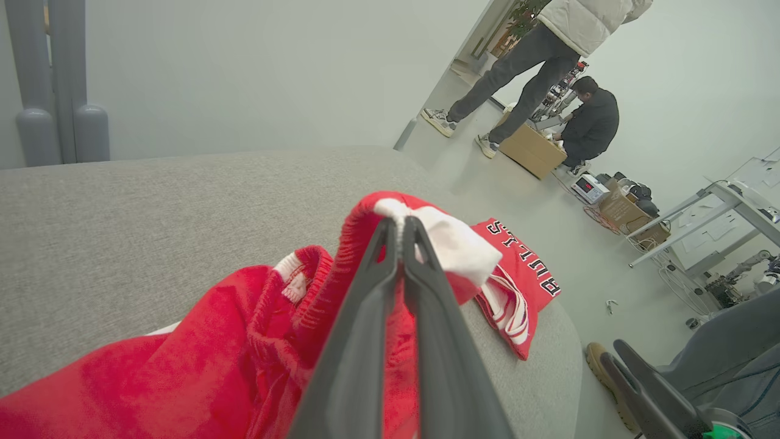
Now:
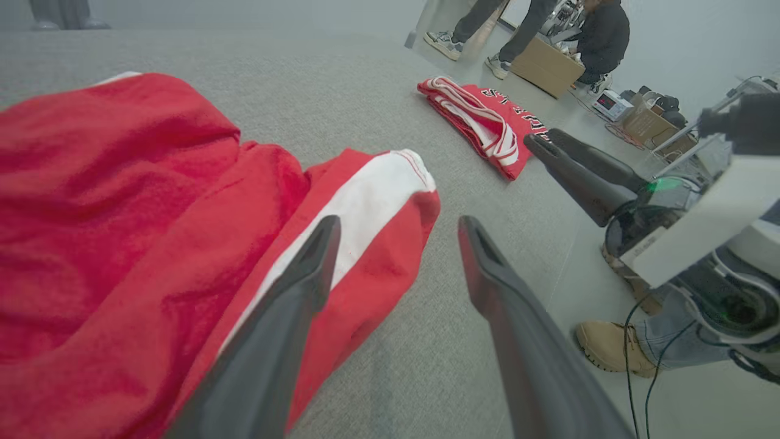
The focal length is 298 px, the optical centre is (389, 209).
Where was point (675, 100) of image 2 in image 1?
[648, 189]
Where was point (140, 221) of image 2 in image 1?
out of view
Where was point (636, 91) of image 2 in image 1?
[611, 176]
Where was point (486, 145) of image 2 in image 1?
[497, 315]
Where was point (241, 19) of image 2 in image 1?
[249, 110]
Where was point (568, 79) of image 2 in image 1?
[552, 163]
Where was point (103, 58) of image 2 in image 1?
[89, 243]
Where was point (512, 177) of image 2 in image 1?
[523, 357]
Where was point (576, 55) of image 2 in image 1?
[559, 142]
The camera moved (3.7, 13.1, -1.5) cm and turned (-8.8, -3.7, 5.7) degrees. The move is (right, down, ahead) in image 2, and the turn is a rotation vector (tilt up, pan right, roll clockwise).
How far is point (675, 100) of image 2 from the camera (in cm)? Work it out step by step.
In image 1: (648, 189)
Lens distortion: too large to triangulate
Estimated depth ≈ 254.8 cm
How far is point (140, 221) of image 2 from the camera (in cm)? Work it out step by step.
In image 1: out of view, so can't triangulate
Estimated depth ≈ 12.5 cm
